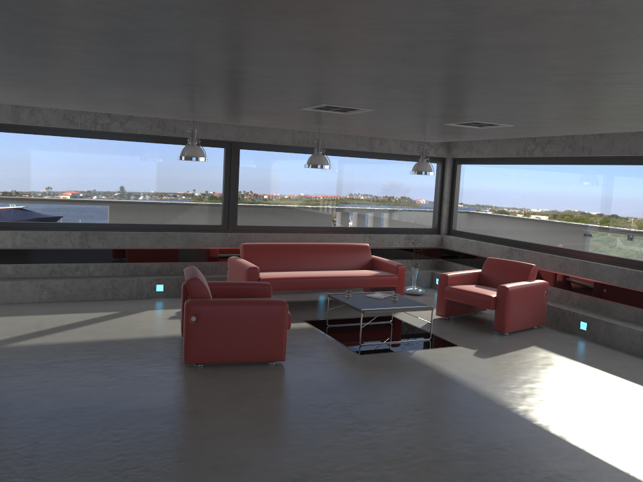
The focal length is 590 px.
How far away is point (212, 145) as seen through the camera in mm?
9507

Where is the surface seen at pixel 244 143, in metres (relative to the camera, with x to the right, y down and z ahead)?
(-1.26, -1.61, 9.70)

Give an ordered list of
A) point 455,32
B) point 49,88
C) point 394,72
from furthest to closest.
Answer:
point 49,88
point 394,72
point 455,32

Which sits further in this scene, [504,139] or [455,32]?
[504,139]

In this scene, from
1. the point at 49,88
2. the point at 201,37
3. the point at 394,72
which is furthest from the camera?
the point at 49,88

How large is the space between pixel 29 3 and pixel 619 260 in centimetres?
777

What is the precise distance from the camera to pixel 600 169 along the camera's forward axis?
27.6 ft

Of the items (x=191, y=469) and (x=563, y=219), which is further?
(x=563, y=219)

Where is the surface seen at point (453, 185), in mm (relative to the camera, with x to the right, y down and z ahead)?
(2549, -1066, 11372)

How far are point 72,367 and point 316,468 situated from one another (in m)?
2.95

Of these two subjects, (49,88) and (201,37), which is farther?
(49,88)

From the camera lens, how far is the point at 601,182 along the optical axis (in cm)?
839

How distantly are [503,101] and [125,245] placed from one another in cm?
629

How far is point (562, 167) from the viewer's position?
29.6 ft

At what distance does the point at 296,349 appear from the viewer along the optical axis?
673 centimetres

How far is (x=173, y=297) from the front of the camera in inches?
357

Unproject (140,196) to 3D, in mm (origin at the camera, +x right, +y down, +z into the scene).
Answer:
(-2809, -694, 9188)

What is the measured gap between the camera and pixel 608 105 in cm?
468

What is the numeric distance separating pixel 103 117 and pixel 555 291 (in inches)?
284

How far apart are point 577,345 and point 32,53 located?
22.4 ft

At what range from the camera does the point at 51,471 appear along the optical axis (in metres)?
3.77

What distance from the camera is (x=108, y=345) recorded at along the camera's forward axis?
21.3 ft

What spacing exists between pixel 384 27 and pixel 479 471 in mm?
3022
